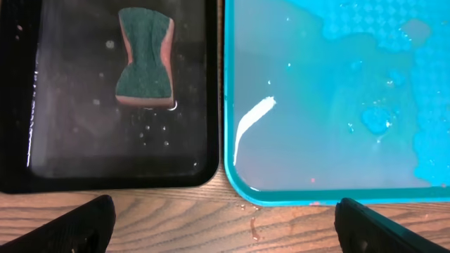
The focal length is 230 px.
fingers -> the sponge at (x=144, y=88): lateral, vertical, depth?
=> 7.5 cm left, 1.1 cm up, 13.4 cm forward
After going 20 cm forward, am I still short of the tray at (x=83, y=143)? Return a boolean.
=> false
left or right of the gripper, the tray at (x=83, y=143)?
=> left
